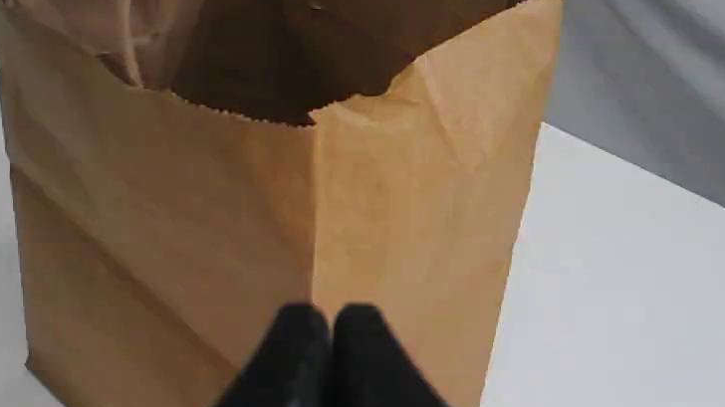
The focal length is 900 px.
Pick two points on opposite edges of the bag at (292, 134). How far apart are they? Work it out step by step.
Real size ≈ 23.7 cm
Endpoints: (11, 176), (548, 96)
Size in the image = √((548 - 11)² + (176 - 96)²) = 543 px
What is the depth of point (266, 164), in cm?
26.9
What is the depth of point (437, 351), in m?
0.40
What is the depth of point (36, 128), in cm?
36.1
